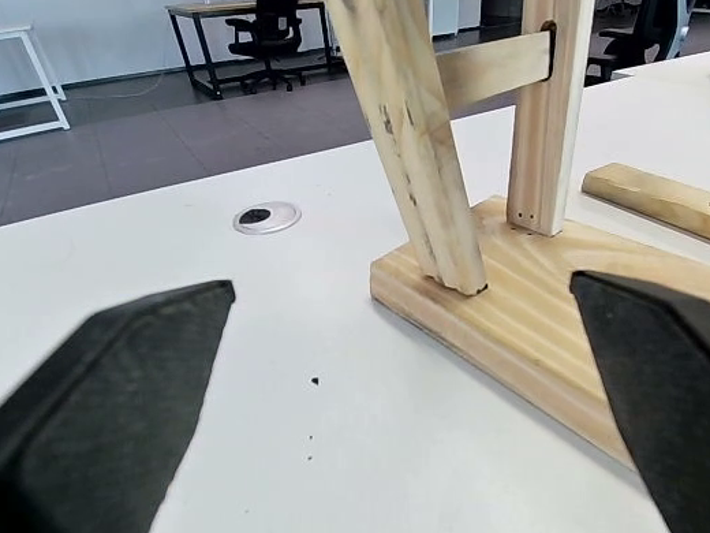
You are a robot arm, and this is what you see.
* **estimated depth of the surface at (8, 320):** 28.6 cm.
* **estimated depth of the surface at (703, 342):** 5.9 cm.
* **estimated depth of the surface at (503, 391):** 21.7 cm.
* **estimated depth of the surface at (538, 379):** 20.0 cm.
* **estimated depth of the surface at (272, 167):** 48.7 cm.
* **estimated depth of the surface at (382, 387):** 22.5 cm.
